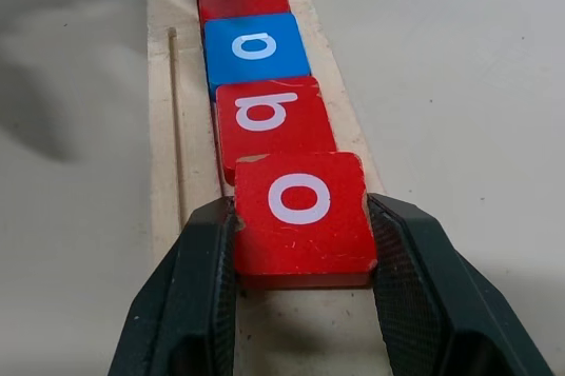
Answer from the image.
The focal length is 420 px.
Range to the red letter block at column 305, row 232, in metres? 0.088 m
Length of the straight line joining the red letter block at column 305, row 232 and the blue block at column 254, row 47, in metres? 0.064 m
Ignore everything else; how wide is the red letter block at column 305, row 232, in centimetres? 2.7 cm
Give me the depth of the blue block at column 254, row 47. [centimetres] 12.6 cm
